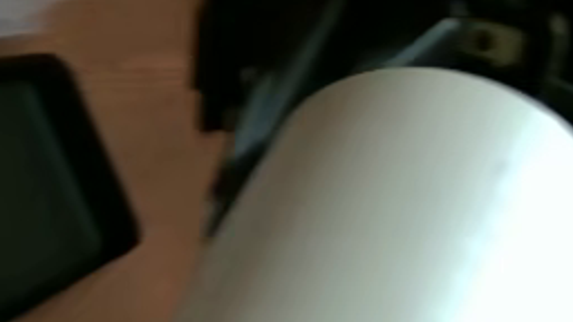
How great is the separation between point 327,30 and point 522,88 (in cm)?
5.8

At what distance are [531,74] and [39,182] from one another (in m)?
0.52

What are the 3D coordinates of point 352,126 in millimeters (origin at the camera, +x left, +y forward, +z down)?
(-11, 122, -6)

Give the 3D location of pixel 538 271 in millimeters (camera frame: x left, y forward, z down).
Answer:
(-37, 104, 16)

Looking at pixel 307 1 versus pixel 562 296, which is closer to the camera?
pixel 562 296

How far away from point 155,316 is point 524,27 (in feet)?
1.90

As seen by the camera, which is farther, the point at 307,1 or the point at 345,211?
the point at 307,1

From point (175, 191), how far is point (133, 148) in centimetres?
7.4

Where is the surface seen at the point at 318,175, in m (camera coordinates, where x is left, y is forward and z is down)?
(-0.005, 0.115, 0.002)

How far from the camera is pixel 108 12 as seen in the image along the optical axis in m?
0.83

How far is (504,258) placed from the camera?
102 millimetres

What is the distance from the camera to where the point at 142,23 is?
2.901 ft

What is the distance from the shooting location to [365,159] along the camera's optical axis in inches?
4.48

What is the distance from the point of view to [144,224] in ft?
2.44

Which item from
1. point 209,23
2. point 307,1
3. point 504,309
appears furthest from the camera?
point 209,23

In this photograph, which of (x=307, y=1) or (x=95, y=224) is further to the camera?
(x=95, y=224)

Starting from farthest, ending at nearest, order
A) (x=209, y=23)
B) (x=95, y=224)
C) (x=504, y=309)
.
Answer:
(x=95, y=224)
(x=209, y=23)
(x=504, y=309)

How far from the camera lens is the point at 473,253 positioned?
0.332ft

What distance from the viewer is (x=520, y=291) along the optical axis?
0.330ft

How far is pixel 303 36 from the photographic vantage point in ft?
0.57

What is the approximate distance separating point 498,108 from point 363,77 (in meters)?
0.03

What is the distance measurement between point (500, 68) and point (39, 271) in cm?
48.5

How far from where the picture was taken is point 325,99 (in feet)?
0.44
